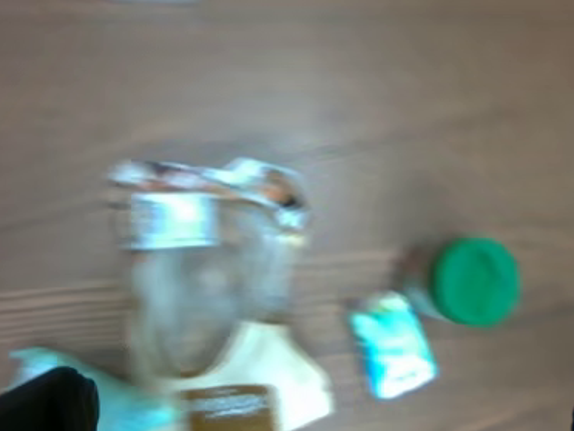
Query: How far ahead along the tool axis is the jar near x=460, y=274 from the TCP?
Result: 9.4 in
Query: how far the teal packet near x=401, y=368 from gripper fingers
Result: 12.9 in
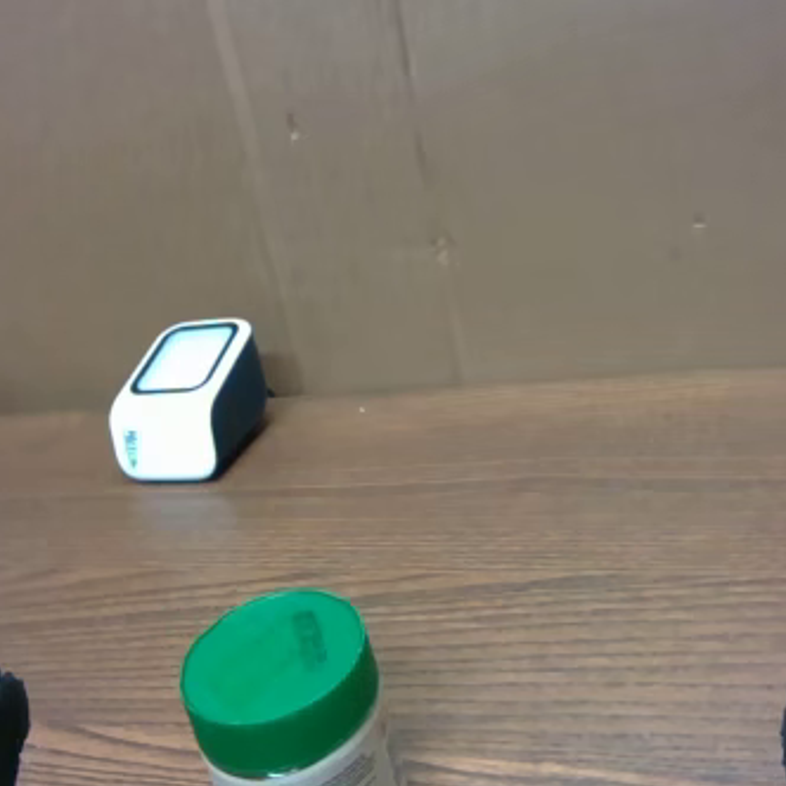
Query: How far ahead along the tool axis is the jar near x=280, y=671 from the TCP?
Result: 5.0 in
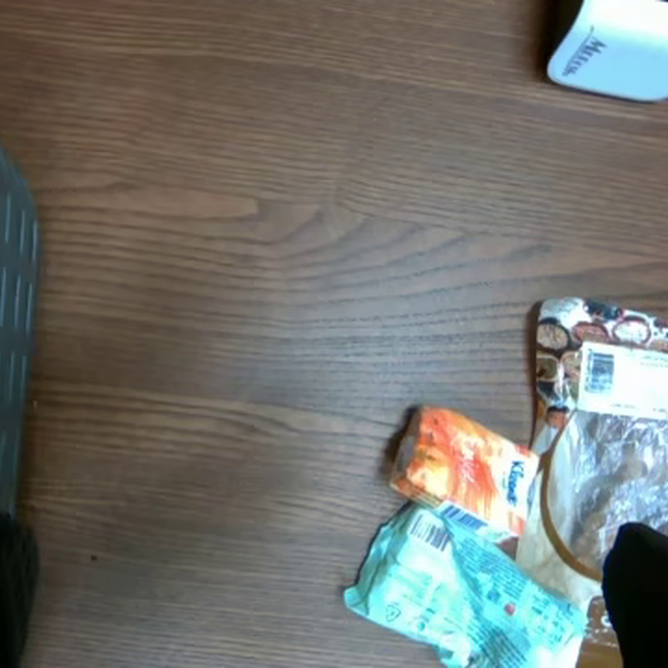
Query: How far ahead along the tool axis is the teal packet near x=444, y=590 from the TCP?
Result: 6.6 in
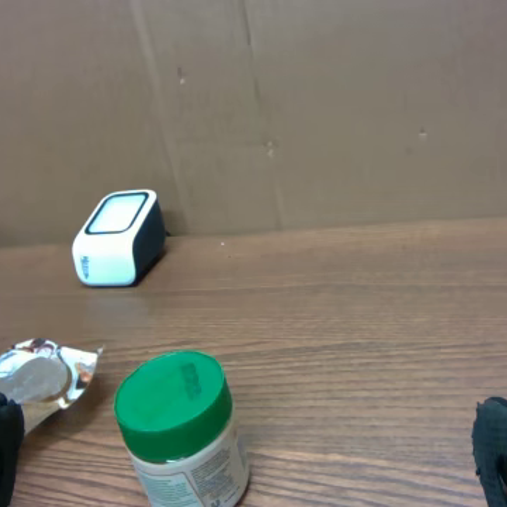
Query: How far ahead along the tool axis is the jar from the TCP?
Result: 5.0 in
